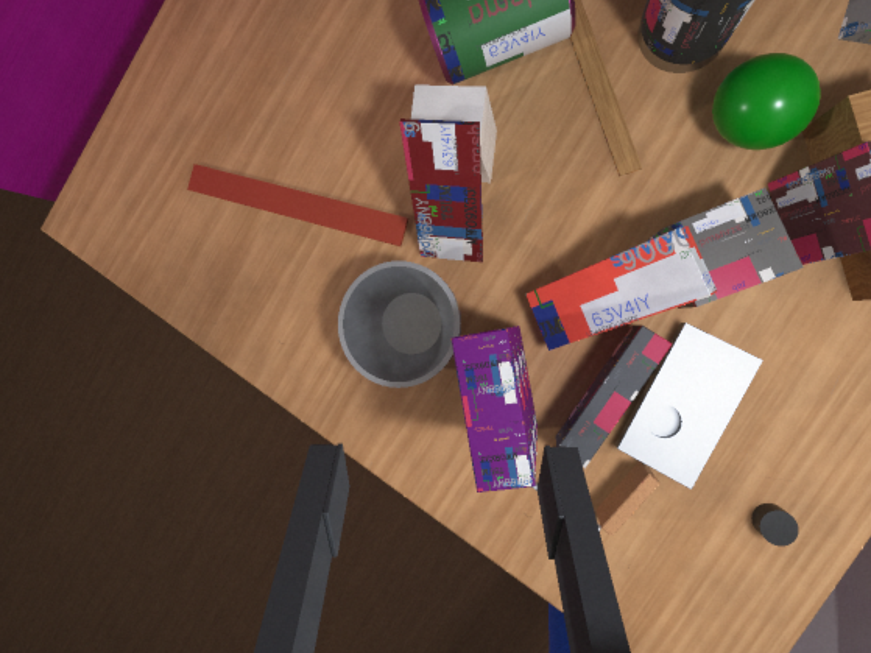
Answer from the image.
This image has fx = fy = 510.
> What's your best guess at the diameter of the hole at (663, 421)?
26 mm.
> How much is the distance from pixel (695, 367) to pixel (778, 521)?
124 mm.
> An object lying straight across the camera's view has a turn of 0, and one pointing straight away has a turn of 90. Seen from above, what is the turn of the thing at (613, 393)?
56 degrees.
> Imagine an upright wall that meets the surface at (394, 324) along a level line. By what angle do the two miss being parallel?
90 degrees.
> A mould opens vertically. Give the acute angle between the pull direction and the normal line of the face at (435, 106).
0 degrees.
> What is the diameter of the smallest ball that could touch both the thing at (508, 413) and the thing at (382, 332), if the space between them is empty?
13 mm.
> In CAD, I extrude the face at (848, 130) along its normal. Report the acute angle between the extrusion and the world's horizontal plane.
0 degrees.
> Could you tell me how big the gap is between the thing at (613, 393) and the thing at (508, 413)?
16 mm.
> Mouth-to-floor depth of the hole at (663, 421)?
7 mm.
